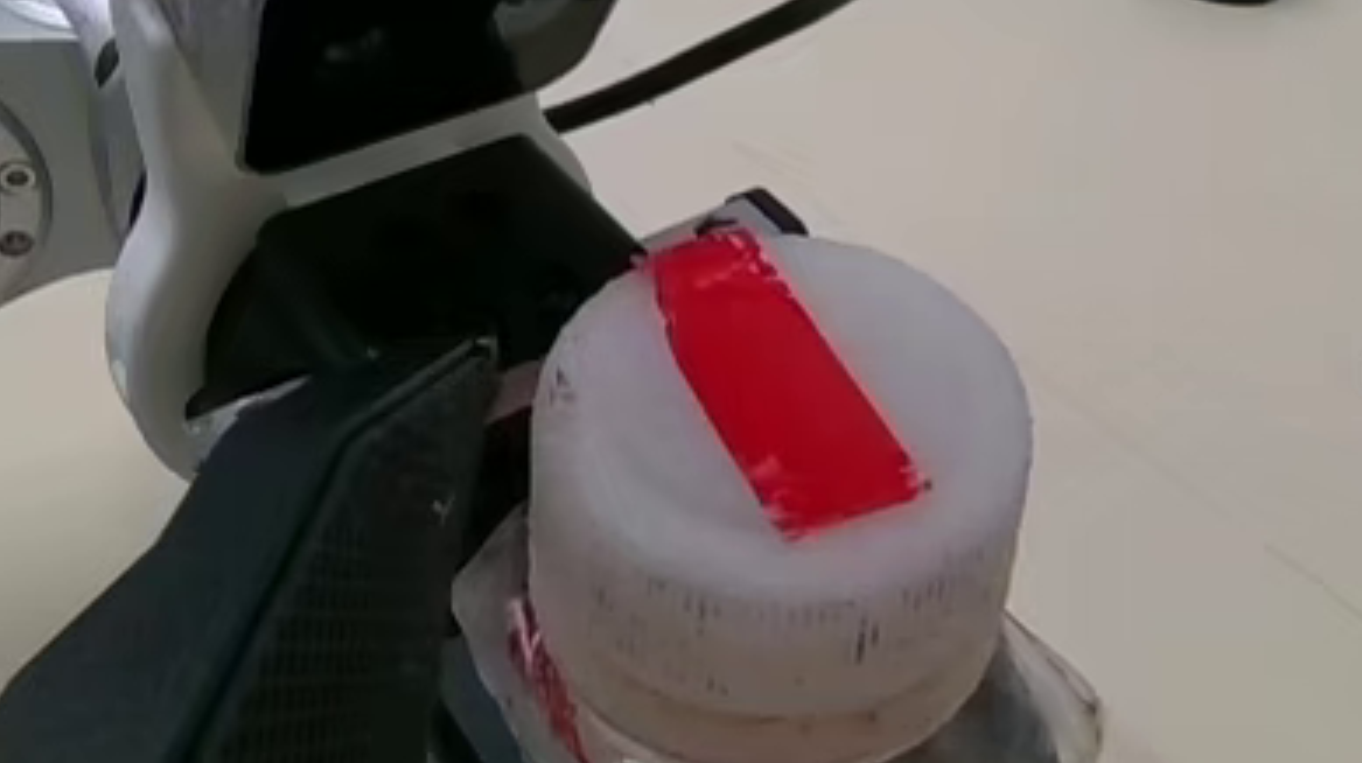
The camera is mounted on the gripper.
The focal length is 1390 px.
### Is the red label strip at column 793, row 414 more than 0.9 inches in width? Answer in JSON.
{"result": false}

